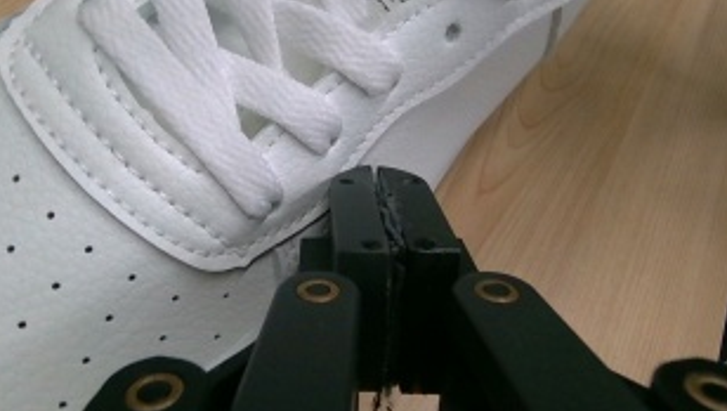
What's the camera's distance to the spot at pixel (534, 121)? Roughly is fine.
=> 23 cm.
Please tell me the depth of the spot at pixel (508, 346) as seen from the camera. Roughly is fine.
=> 6 cm.
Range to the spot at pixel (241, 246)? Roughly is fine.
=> 11 cm.
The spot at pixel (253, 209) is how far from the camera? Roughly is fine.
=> 10 cm.
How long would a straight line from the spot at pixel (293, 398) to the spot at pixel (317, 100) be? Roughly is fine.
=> 7 cm.
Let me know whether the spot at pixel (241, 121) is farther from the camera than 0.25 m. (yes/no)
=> No.
